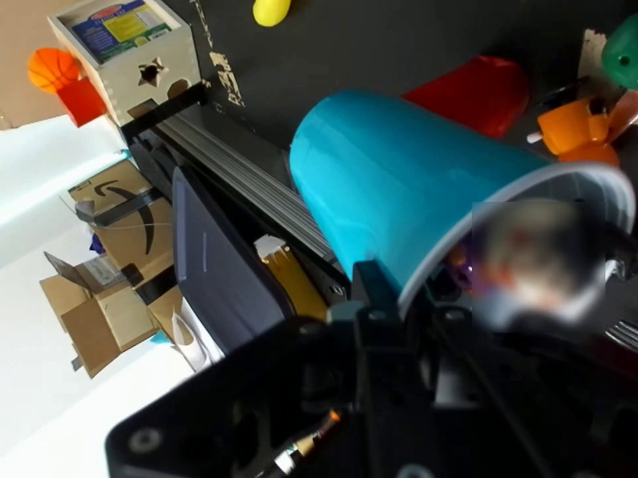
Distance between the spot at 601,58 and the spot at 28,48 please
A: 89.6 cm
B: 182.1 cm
A
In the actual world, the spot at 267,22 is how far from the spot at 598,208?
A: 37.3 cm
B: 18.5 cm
A
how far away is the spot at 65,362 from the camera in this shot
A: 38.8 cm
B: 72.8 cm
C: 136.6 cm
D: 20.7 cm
C
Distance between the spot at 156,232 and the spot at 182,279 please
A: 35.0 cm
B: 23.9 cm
B
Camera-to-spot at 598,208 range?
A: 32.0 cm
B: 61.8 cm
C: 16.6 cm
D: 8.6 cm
C
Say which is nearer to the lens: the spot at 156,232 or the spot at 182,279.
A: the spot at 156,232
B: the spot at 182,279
B
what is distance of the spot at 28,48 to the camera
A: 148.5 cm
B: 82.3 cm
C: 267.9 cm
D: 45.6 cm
B
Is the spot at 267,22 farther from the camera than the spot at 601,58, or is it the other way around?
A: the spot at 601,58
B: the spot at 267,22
B
